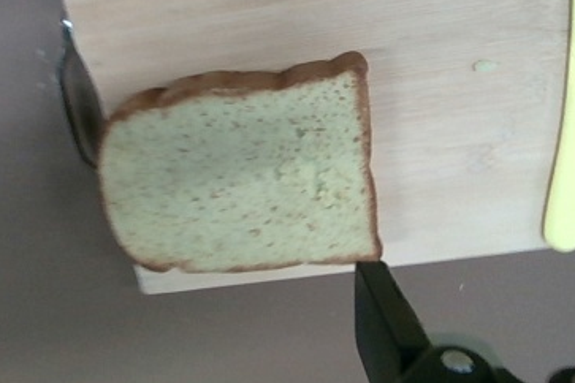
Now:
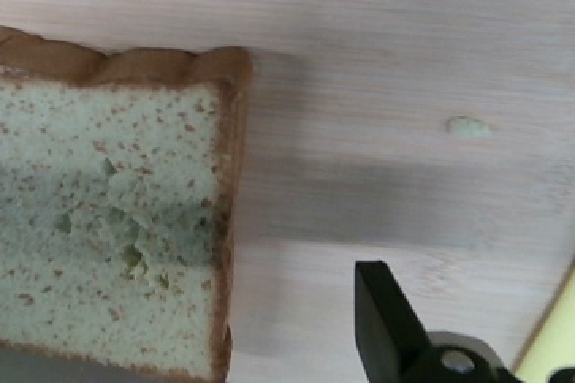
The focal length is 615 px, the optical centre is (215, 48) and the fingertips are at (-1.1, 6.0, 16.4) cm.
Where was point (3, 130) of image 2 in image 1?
[237, 126]
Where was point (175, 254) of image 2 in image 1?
[343, 176]
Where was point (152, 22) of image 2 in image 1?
[302, 49]
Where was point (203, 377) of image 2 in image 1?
[369, 253]
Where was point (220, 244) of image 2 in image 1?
[368, 162]
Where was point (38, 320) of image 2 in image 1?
[263, 245]
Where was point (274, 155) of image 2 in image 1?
[383, 108]
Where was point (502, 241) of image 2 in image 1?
[518, 126]
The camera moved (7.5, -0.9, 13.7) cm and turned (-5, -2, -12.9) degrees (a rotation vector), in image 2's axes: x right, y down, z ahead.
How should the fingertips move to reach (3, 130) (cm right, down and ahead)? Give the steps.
Same point in image 1: (237, 126)
Lens distortion: small
With the camera's turn undone = (237, 126) rotated by (5, 2, 12.9) degrees = (246, 78)
Shift in x = 246 - 3 = 243 px
Pixels from centre = 246 - 215 = 31 px
Depth = (focal length × move right - pixels from centre × move ahead) / shift = (615 × 7.5 - 31 × 13.7) / 243 = (4612.5 - 424.7) / 243 = 4187.8 / 243 = 17.2 cm
Right of the camera = (x - centre x) × depth / focal length = (3 - 215) × 17.2 / 615 = -5.9 cm
Down from the camera = (y - centre y) × depth / focal length = (130 - 48) × 17.2 / 615 = 2.3 cm
From the fingertips = (right, down, depth) - fingertips = (-5.9, 2.3, 17.2) - (-1.1, 6.0, 16.4) = (-4.8, -3.7, 0.8) cm
If I closed now, would that point be between the fingertips? no
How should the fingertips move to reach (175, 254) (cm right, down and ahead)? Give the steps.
Same point in image 1: (343, 176)
Lens distortion: small
With the camera's turn undone = (343, 176) rotated by (5, 2, 12.9) degrees = (337, 149)
Shift in x = 337 - 175 = 162 px
Pixels from centre = 337 - 215 = 122 px
Depth = (focal length × move right - pixels from centre × move ahead) / shift = (615 × 7.5 - 122 × 13.7) / 162 = (4612.5 - 1671.4) / 162 = 2941.1 / 162 = 18.2 cm
Right of the camera = (x - centre x) × depth / focal length = (175 - 215) × 18.2 / 615 = -1.2 cm
Down from the camera = (y - centre y) × depth / focal length = (254 - 48) × 18.2 / 615 = 6.1 cm
From the fingertips = (right, down, depth) - fingertips = (-1.2, 6.1, 18.2) - (-1.1, 6.0, 16.4) = (-0.1, 0.1, 1.8) cm
If I closed now, would that point be between the fingertips? no
